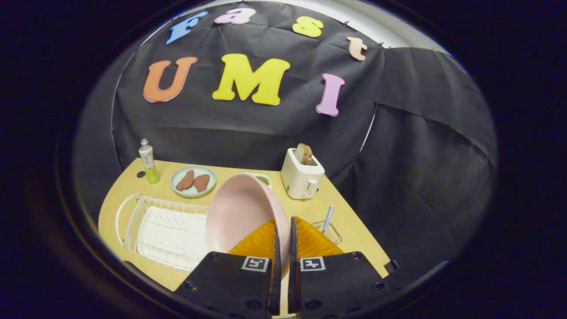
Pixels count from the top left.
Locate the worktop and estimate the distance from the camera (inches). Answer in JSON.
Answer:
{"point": [341, 208], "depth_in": 22.8}
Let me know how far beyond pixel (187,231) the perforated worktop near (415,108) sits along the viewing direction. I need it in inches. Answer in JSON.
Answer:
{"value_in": null}
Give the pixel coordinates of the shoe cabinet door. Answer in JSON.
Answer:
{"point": null}
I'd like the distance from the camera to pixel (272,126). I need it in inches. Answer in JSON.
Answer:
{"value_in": 28.6}
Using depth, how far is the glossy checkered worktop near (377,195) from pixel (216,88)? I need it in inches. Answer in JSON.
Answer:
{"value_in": null}
